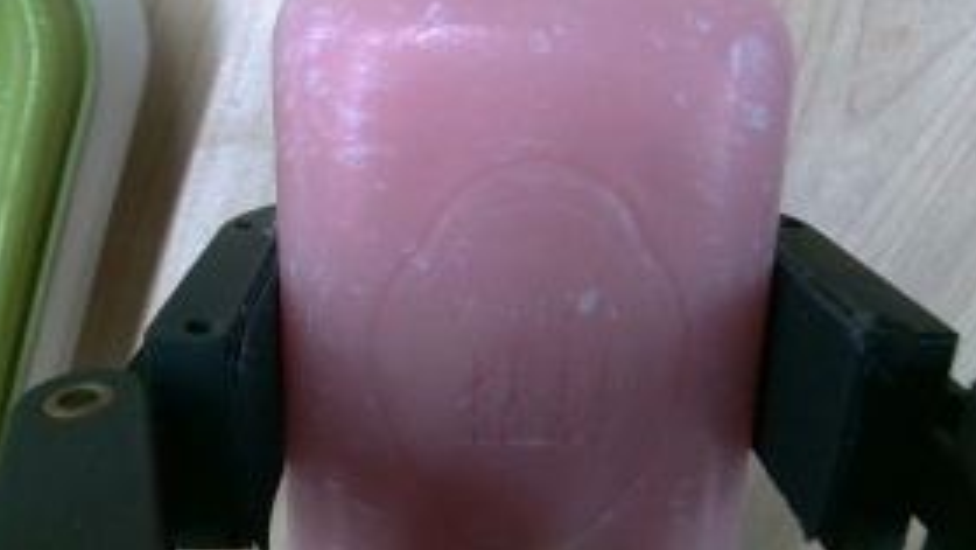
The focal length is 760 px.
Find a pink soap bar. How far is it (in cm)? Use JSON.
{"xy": [529, 124], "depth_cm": 7.0}
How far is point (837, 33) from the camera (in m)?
0.126
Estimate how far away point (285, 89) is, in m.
0.073
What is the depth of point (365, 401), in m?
0.078
